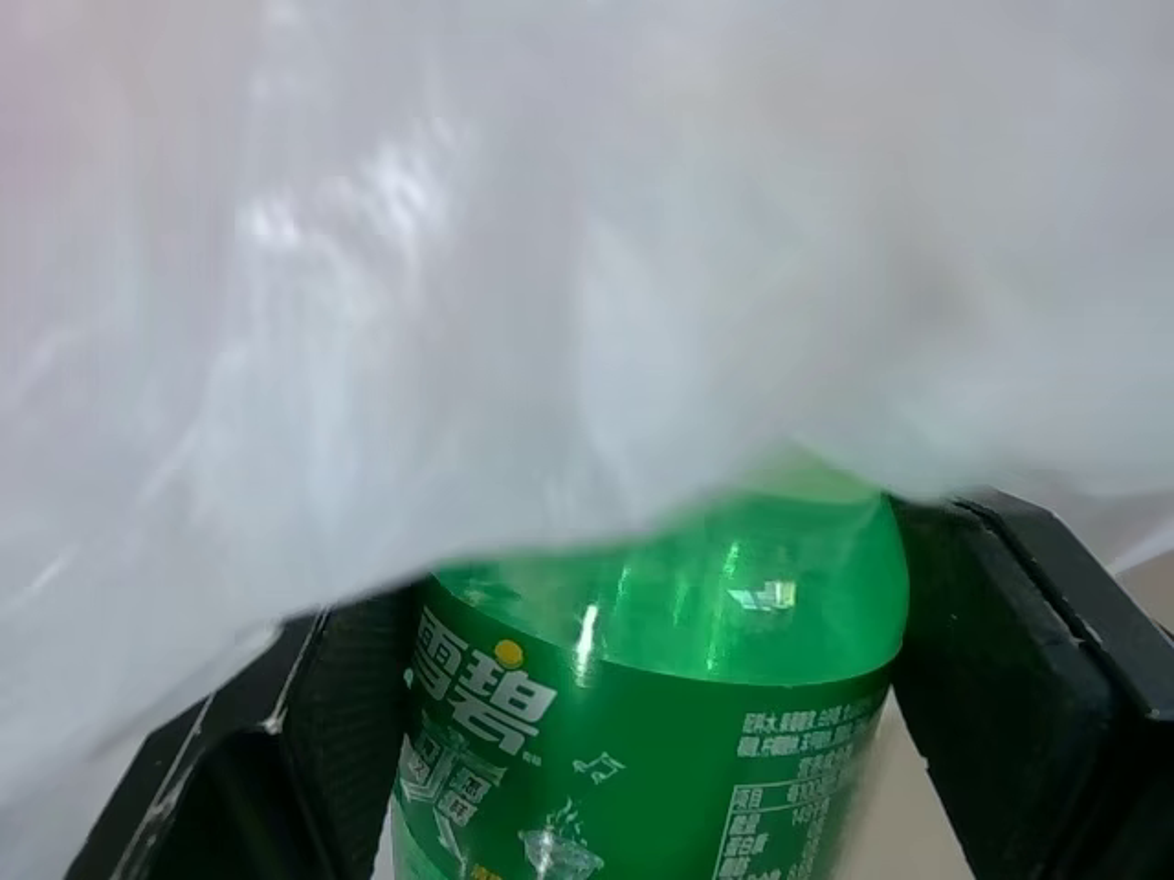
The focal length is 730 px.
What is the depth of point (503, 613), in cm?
7.3
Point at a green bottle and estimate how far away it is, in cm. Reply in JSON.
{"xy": [653, 706], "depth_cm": 6.8}
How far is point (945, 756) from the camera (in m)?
0.076
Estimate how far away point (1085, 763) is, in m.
0.059
